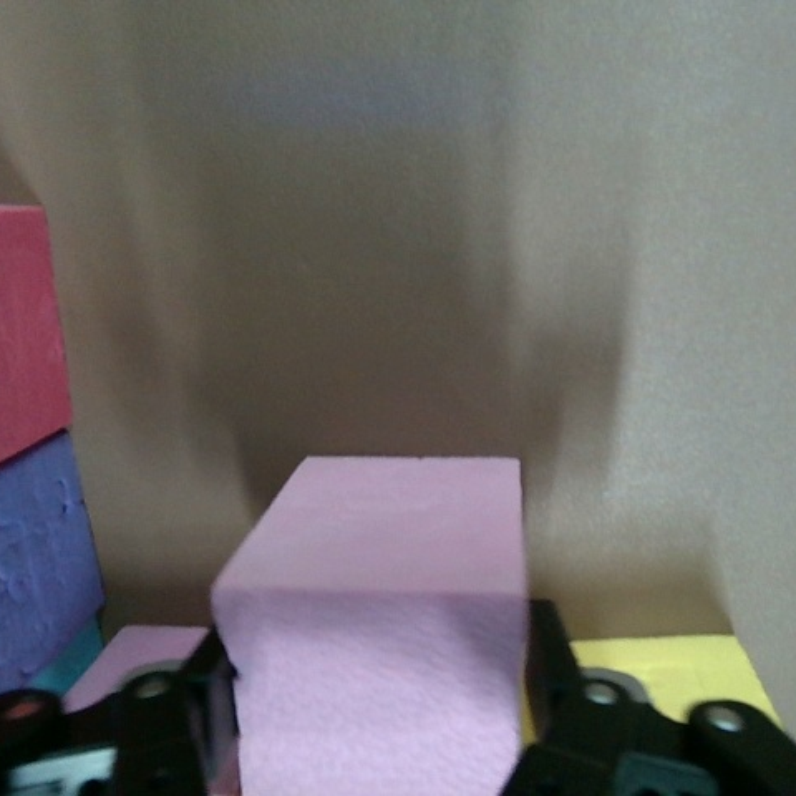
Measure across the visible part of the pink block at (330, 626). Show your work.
Physical size ≈ 5.8 cm
Edge pixels: (219, 626), (524, 626)
Size in pixels = 524 − 219 = 305 px
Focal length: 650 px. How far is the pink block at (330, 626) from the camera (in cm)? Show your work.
Distance = focal length × physical size / size in pixels = 650 × 5.8 / 305 = 12.4 cm
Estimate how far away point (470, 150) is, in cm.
15.0
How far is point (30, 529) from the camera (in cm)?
17.1
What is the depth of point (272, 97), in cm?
15.2
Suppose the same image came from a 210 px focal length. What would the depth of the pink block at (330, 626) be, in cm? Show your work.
Distance = focal length × physical size / size in pixels = 210 × 5.8 / 305 = 4.0 cm
